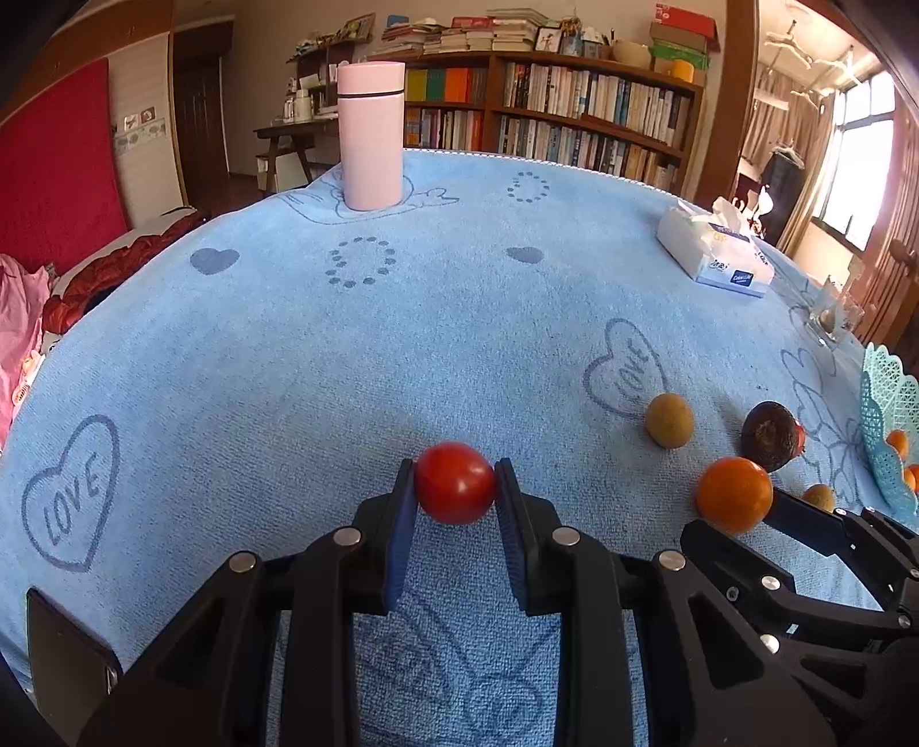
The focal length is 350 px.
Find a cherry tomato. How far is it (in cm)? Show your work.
Location: (456, 483)
Endpoints: (414, 483), (496, 483)
Apparent size = 496 - 414 = 82 px
Actual size ~ 2.6 cm
Depth = focal length * actual size / apparent size = 350 * 2.6 / 82 = 11.1 cm
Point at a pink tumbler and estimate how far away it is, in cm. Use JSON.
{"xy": [370, 135], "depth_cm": 26.8}
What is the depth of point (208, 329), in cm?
15.4
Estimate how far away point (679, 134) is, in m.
0.795
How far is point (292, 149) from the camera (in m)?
2.274
